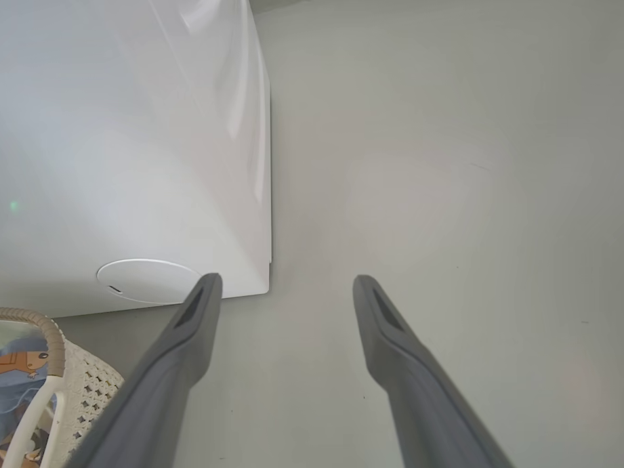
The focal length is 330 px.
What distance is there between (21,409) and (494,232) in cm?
50.0

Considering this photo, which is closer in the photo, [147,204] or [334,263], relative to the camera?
[147,204]

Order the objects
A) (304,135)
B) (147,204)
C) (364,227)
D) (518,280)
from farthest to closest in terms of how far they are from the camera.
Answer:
(304,135) > (364,227) > (518,280) > (147,204)

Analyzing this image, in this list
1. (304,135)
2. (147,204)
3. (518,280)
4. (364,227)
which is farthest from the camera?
(304,135)

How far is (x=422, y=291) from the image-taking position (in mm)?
383

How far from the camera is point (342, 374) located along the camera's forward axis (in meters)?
0.346

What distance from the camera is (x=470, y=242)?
410 millimetres

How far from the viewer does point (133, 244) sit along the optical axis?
0.837ft

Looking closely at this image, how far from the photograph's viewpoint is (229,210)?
263 mm

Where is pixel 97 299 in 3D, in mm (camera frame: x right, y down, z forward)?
(-234, 73, 341)

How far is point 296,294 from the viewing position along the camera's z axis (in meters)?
0.401

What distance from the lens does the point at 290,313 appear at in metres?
0.389

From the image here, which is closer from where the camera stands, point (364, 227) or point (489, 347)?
point (489, 347)

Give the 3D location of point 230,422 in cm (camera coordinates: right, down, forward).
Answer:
(-8.4, 19.5, 33.4)

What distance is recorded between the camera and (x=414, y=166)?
0.488 m

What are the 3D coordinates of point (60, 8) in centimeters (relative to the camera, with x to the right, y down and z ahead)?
(-9.6, -8.7, 11.4)

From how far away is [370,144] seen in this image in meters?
0.524

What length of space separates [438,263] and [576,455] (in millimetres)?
202

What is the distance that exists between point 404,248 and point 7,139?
38.3 centimetres

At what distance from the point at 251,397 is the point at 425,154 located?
0.396 meters

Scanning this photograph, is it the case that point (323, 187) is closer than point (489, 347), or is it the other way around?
point (489, 347)

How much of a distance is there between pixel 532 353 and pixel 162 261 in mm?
356

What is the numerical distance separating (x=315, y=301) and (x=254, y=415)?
136mm
